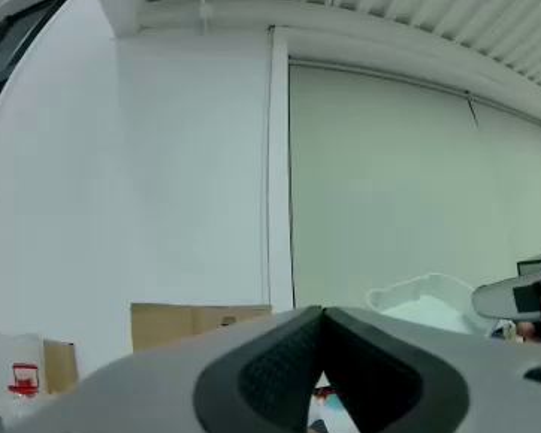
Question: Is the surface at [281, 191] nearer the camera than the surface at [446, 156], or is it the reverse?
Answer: the surface at [281, 191]

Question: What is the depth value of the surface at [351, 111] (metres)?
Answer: 1.42 m

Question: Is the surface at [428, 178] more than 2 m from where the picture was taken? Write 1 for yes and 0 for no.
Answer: 0

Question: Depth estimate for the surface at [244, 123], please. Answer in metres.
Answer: 1.17 m

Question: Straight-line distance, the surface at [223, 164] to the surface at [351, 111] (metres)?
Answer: 0.98 m

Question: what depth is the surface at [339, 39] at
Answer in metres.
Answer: 1.36 m

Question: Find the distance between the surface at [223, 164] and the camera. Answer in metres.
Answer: 1.11 m

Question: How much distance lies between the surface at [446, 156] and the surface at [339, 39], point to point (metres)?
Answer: 1.24 m

